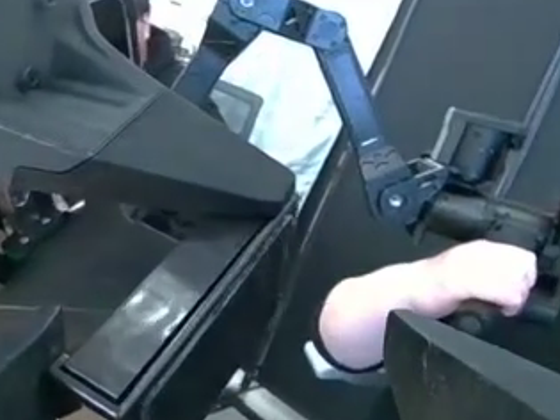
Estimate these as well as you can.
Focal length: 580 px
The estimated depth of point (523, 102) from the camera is 49 inches.
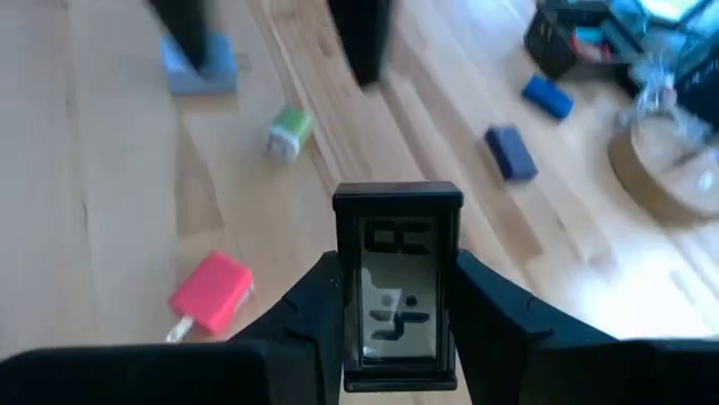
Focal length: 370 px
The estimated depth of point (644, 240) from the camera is 16 inches.
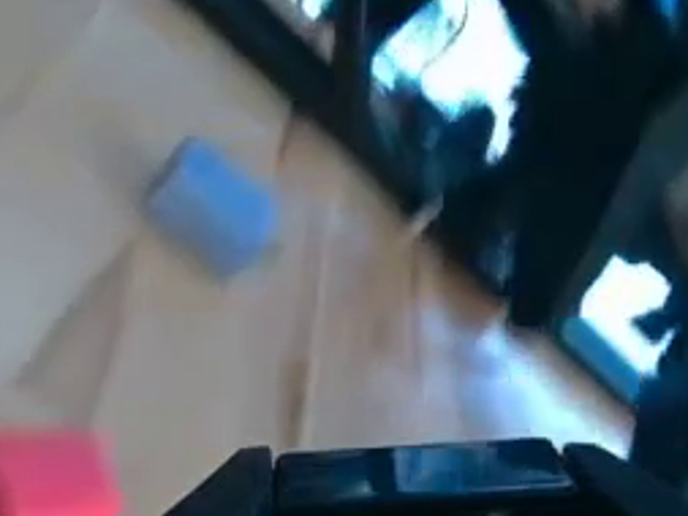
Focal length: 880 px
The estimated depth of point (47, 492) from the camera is 9 inches.
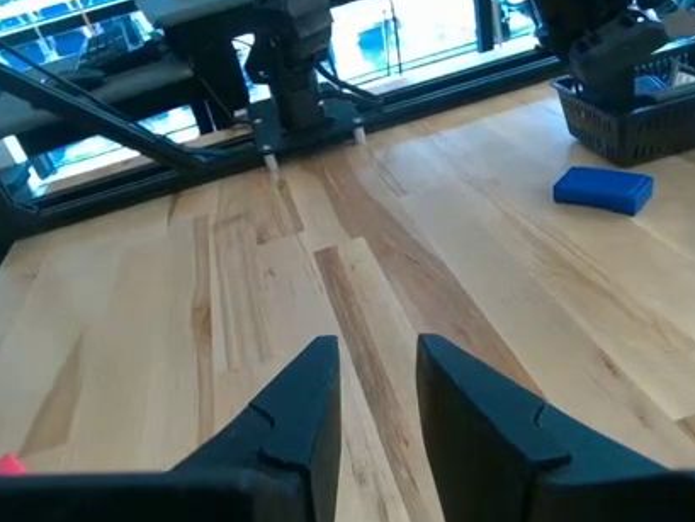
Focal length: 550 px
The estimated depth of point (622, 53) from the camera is 16 inches.
